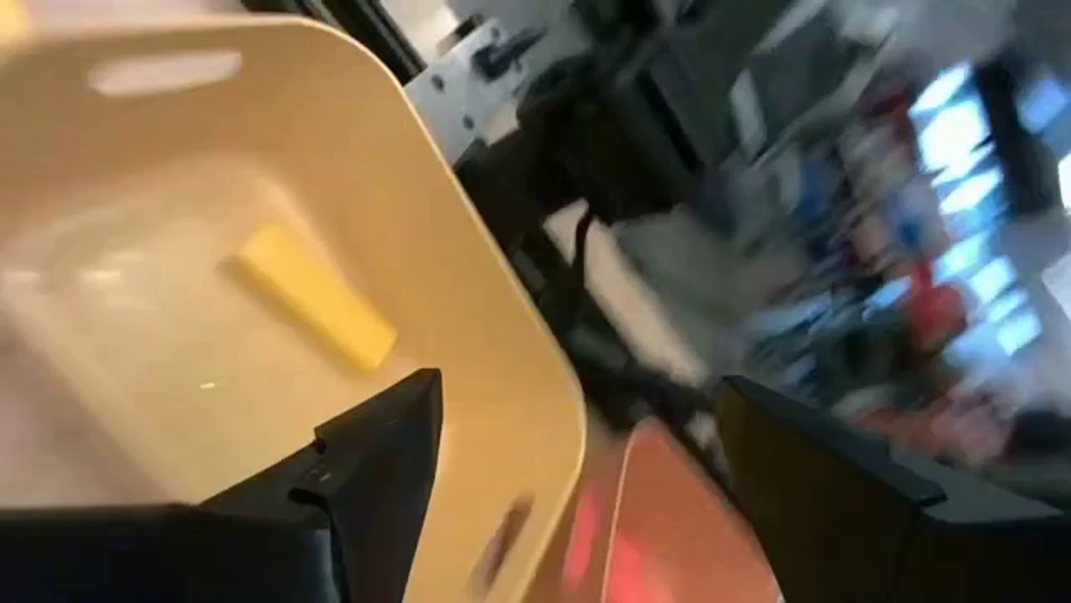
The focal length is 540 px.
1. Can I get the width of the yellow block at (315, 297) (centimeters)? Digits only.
2.5
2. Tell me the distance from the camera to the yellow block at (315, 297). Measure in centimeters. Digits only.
23.4
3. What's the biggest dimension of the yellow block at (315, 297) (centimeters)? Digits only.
7.6
